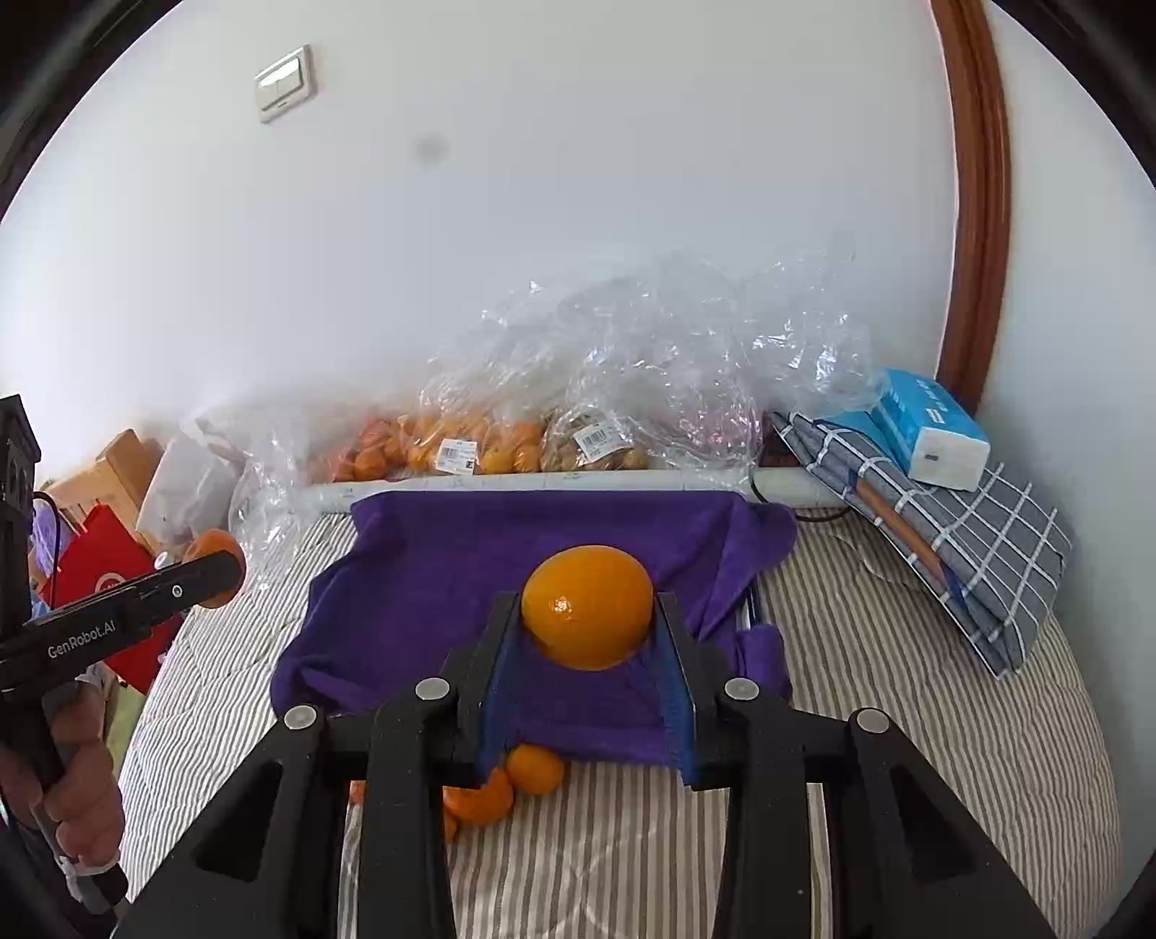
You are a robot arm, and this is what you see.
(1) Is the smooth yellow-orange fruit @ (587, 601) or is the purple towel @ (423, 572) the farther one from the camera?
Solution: the purple towel
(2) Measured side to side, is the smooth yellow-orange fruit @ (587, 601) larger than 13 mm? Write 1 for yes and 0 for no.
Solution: 1
